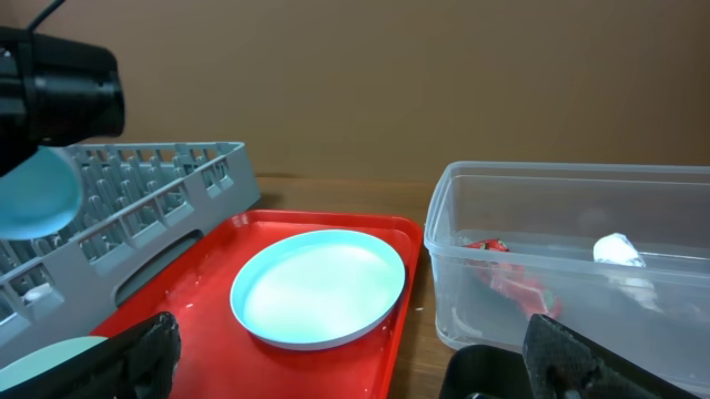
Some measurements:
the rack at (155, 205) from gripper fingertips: 42.5 centimetres
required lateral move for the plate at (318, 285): Left
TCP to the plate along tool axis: 25.1 centimetres
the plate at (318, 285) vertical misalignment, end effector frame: Down 18.2 centimetres
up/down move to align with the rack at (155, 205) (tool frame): Down 12.1 centimetres
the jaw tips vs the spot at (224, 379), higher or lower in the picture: Higher
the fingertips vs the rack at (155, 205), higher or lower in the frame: Lower
